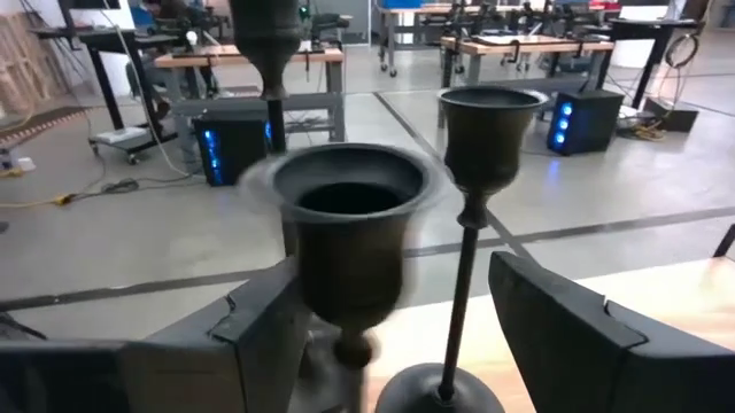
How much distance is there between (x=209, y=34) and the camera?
2.757 metres

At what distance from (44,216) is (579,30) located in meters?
4.287

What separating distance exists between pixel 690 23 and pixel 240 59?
3570mm

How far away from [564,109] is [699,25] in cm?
134.0

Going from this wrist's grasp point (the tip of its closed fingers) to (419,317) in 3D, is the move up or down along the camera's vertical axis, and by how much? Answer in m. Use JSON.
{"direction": "down", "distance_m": 0.055}

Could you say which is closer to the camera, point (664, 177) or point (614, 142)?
point (664, 177)

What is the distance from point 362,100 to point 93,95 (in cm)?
340.7

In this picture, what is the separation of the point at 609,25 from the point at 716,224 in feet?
6.797

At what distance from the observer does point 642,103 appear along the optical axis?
3.693m

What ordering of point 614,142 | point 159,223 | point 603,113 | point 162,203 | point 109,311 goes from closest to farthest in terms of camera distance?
point 109,311
point 159,223
point 162,203
point 603,113
point 614,142

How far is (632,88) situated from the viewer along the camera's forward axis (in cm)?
380.5

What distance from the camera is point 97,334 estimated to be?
4.895 feet

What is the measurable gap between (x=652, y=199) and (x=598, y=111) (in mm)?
861

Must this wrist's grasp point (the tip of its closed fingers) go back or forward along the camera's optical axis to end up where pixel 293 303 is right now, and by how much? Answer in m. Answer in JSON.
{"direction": "back", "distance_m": 0.025}

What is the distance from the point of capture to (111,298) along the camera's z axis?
65.66 inches

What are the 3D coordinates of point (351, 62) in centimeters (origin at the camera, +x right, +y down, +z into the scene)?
(-29.9, -246.3, 622.1)

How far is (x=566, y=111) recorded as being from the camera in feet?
9.740

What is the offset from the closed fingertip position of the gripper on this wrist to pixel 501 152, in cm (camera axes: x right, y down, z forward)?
(3.0, -3.6, 0.3)

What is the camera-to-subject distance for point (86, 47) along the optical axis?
8.713 ft

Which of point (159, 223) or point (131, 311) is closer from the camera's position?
point (131, 311)

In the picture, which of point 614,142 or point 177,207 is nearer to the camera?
point 177,207

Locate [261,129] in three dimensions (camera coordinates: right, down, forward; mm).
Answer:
(-707, -524, 2422)

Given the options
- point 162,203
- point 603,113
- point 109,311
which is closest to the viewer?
point 109,311

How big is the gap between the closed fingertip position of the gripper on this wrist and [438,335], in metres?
0.151

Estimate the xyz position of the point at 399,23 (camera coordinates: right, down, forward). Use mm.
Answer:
(473, -3009, 5988)

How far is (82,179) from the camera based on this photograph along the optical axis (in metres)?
2.693

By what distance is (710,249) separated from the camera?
1.978 m
